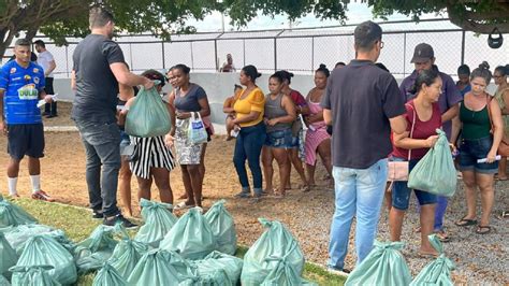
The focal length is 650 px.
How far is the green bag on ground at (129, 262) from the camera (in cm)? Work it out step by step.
Opposite edges: (145, 244), (121, 276)
Real size ≈ 25.0 cm
Size in the image = sqrt((145 - 121)^2 + (276 - 244)^2) = 40 px
Depth = focal length * real size / size in the image = 650 * 25.0 / 40 = 406.2 cm
